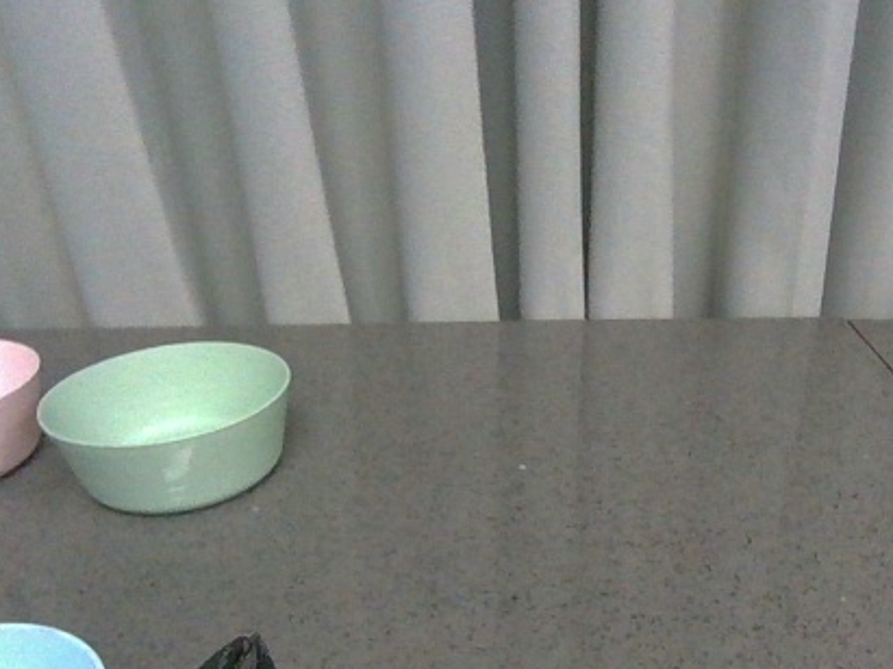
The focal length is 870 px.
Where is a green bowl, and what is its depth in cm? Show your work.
Position in the image: (214, 439)
Edge pixels: (62, 450), (286, 406)
Size in pixels = √((286 - 62)² + (450 - 406)²) = 228 px
Actual size ≈ 10.1 cm
Depth = focal length × actual size / size in pixels = 870 × 10.1 / 228 = 38.5 cm
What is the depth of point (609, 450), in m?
0.465
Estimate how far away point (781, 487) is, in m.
0.430
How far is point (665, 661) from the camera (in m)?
0.321
